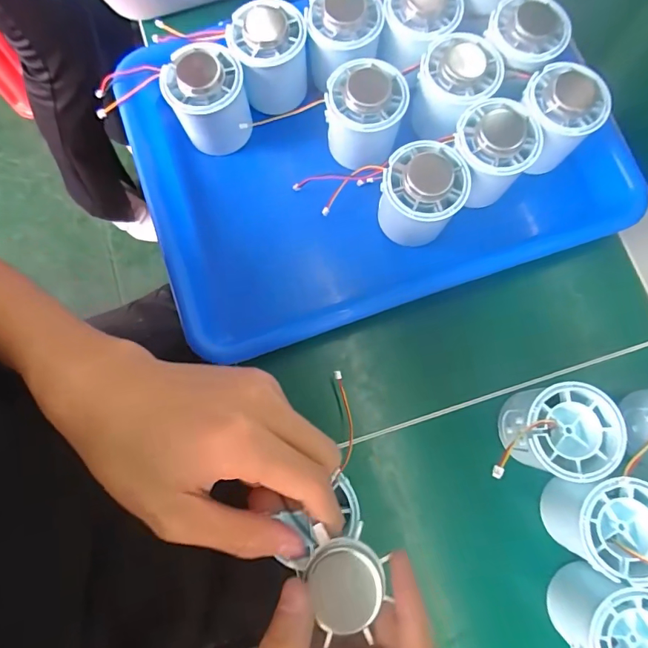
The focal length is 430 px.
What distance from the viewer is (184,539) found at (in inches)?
6.83

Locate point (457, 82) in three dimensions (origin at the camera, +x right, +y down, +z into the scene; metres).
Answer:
(0.090, -0.162, 0.290)

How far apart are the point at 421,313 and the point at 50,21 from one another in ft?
2.031

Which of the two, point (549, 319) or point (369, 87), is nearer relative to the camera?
point (369, 87)

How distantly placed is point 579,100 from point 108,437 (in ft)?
1.114

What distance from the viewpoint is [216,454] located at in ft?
0.517

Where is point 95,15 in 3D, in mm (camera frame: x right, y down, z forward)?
(-289, -389, 547)

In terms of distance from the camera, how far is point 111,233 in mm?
1135

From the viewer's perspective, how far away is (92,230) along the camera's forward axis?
1.135 metres

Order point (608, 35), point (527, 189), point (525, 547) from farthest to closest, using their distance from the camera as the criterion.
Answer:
point (608, 35) > point (527, 189) > point (525, 547)

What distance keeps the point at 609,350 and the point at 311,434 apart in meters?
0.245

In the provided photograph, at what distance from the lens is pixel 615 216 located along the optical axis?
0.991ft

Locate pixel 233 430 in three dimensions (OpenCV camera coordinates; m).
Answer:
(-0.034, 0.039, 0.160)

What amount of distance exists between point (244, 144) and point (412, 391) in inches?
8.87

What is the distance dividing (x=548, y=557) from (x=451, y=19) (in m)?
0.376

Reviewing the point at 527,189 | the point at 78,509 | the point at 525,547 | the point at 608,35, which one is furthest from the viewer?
the point at 608,35

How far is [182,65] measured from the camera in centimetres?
29.2

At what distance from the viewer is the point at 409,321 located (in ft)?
1.097

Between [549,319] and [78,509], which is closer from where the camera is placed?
[78,509]

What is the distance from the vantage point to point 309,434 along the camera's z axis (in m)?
0.185

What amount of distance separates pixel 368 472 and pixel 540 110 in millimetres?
269

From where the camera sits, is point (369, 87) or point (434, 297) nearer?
point (369, 87)

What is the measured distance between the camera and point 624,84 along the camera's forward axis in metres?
0.632
